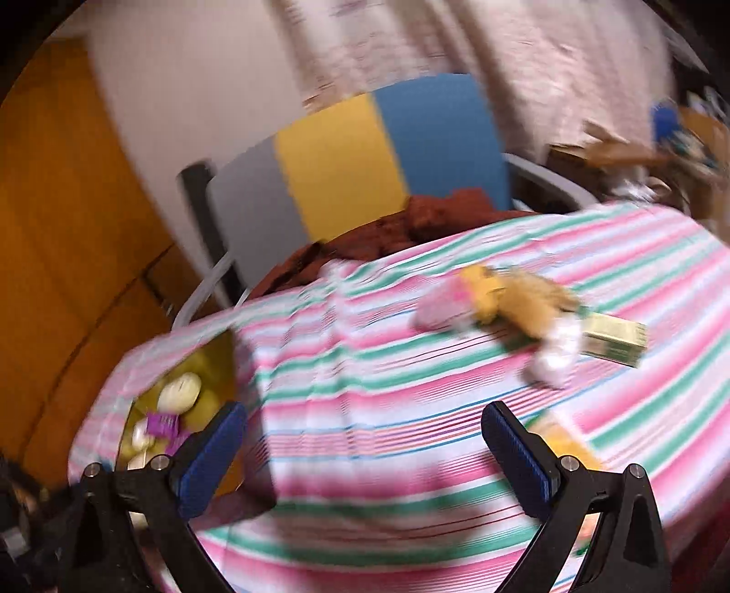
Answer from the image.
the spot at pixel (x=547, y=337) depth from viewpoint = 8.7 inches
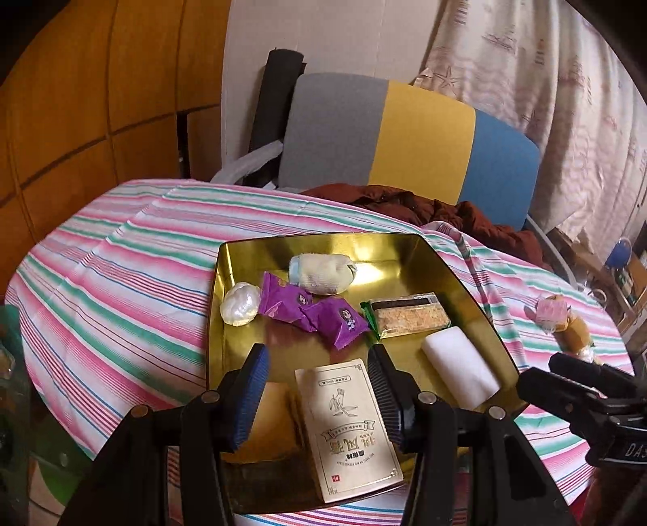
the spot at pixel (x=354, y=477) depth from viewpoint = 4.5 inches
